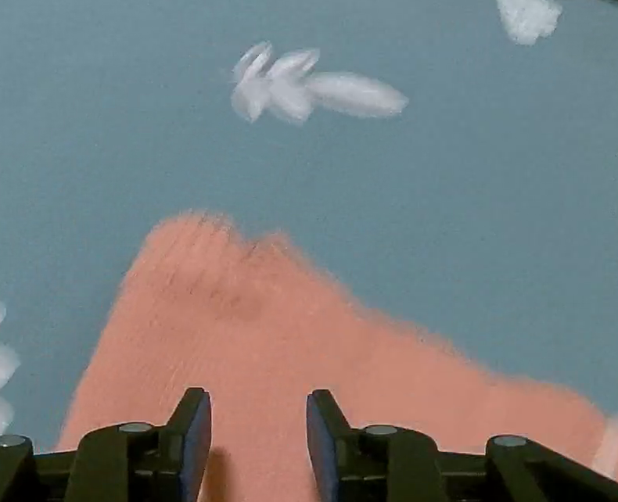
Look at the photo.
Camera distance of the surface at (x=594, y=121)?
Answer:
40.3 centimeters
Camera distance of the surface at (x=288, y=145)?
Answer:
33.2 centimeters
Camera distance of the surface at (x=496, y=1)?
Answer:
50.0 centimeters
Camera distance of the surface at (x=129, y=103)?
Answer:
33.7 centimeters
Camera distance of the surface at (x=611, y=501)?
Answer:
7.4 centimeters
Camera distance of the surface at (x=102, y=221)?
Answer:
28.1 centimeters
